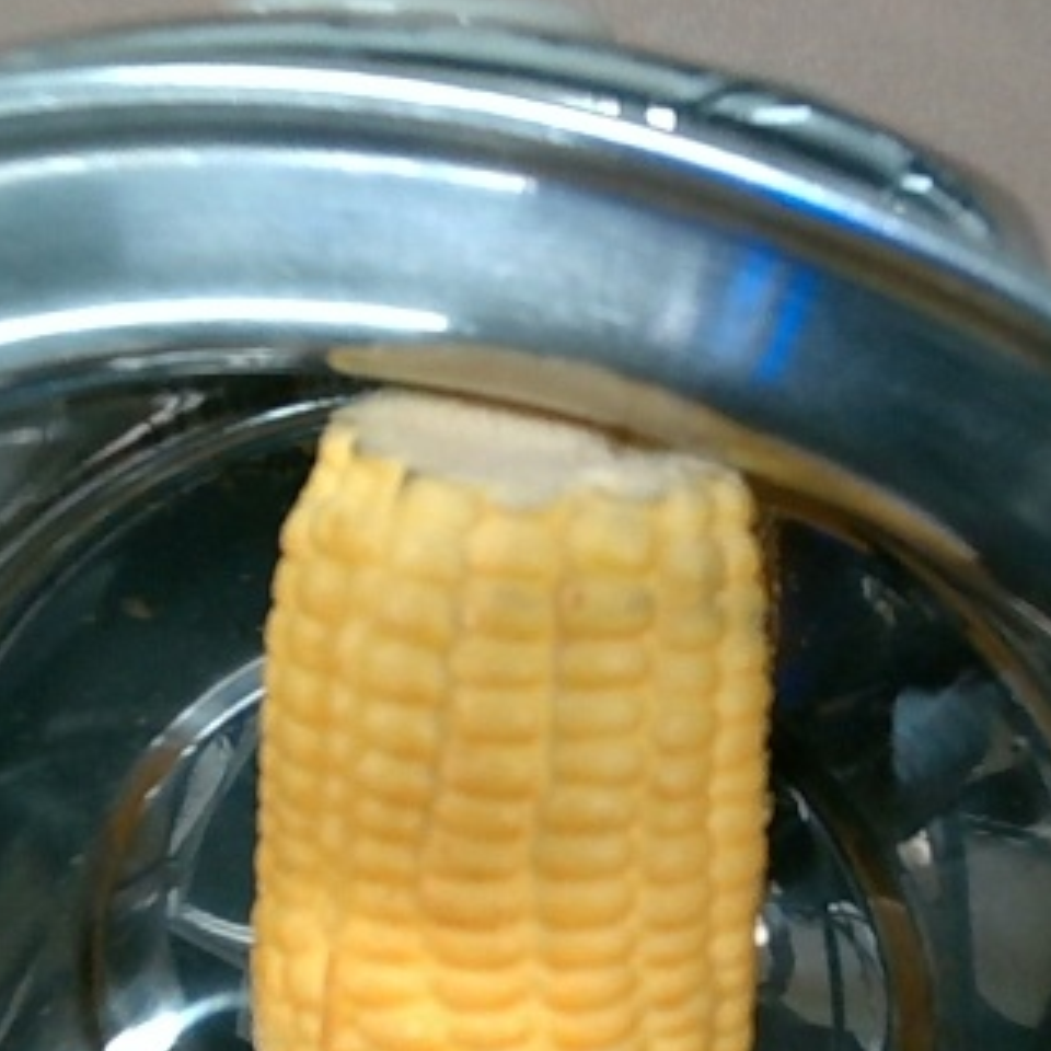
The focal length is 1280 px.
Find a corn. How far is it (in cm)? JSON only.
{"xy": [514, 809], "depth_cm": 11.0}
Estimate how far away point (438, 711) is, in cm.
10.7
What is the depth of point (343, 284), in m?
0.10
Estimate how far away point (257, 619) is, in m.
0.17
